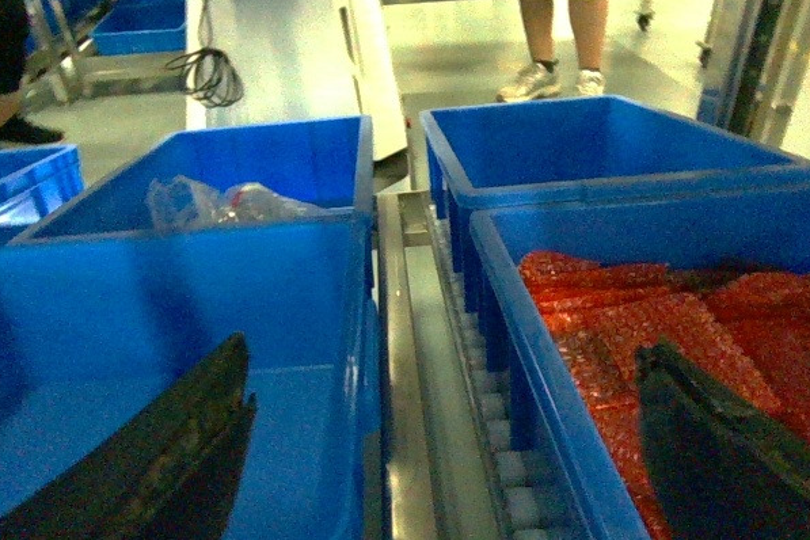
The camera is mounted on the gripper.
Measured against the claw, the roller strip at [510, 464] lies right.
The range from the camera to the roller strip at [510, 464] is 44.9 centimetres.
The up/down move of the end effector in its own frame that lines it up with the roller strip at [510, 464] is 32.7 centimetres down.
